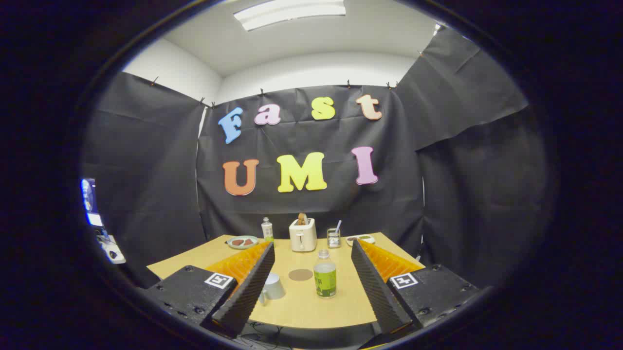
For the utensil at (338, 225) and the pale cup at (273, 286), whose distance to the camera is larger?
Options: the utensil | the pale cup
the utensil
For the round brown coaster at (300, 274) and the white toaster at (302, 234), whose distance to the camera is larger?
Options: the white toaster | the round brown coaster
the white toaster
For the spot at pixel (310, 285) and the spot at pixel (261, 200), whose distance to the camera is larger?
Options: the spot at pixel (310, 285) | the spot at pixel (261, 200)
the spot at pixel (261, 200)
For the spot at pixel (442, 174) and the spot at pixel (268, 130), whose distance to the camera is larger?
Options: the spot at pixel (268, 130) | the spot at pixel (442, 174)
the spot at pixel (268, 130)
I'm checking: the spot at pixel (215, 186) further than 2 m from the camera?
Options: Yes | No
No
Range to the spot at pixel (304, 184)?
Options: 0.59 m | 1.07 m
1.07 m
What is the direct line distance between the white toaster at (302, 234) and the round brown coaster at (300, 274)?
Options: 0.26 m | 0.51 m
0.26 m
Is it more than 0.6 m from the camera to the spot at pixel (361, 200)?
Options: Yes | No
Yes
